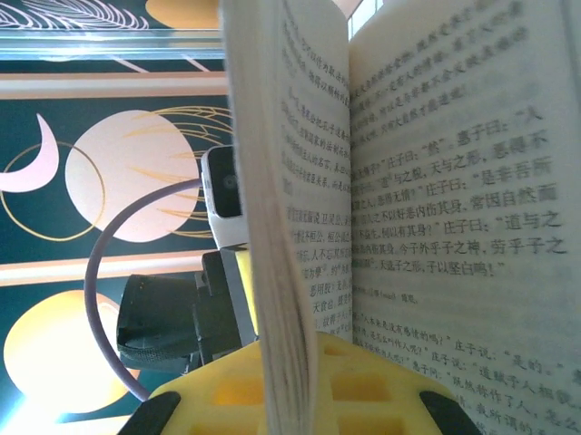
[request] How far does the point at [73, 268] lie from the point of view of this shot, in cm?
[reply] 69.9 cm
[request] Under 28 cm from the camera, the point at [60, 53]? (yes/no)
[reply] No
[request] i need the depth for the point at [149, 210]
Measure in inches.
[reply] 28.1 in
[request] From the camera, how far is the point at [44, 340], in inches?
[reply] 27.8 in
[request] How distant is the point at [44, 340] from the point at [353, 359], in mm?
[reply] 834 mm
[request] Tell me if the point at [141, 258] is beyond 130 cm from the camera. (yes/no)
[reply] No
